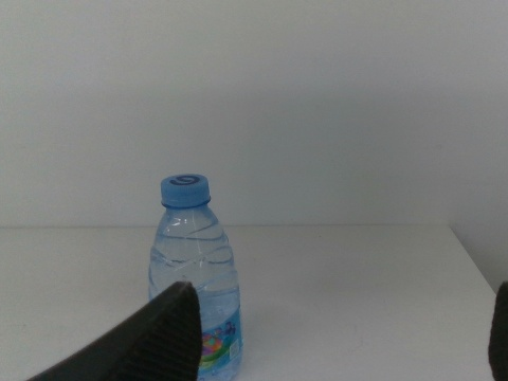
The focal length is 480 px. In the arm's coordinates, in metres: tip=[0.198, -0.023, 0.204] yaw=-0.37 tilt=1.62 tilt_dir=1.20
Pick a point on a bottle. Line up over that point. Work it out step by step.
Bottle: pixel (191, 252)
Where the gripper would land: below the image
Offset right in the image ≈ -0.095 m
Offset up in the image ≈ 0.189 m
Image right, in the arm's axes = (cos(yaw), sin(yaw)) = (cos(-0.37), sin(-0.37)) = (0.932, -0.362)
Image up, in the arm's axes = (-sin(yaw), cos(yaw)) = (0.362, 0.932)
Move = offset right × image right + offset up × image up = -0.095 × (0.932, -0.362) + 0.189 × (0.362, 0.932) = (-0.020, 0.211) m
Target = tip + move = (0.198, -0.023) + (-0.020, 0.211) = (0.178, 0.188) m
Length of the move = √((-0.020)² + 0.211²) = 0.212 m
Lined up to begin with (within 0.02 m)? 0.212 ≥ 0.02, so no
